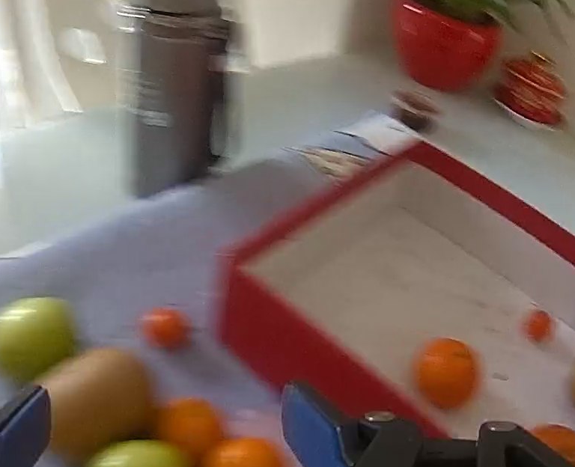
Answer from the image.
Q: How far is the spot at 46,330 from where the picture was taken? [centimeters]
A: about 26.5 centimeters
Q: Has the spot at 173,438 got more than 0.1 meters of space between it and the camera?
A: yep
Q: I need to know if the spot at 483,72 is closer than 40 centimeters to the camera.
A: nope
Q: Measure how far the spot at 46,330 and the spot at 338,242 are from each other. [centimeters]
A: about 21.7 centimeters
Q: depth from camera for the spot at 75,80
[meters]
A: about 0.635 meters
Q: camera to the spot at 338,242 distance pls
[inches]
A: about 16.0 inches
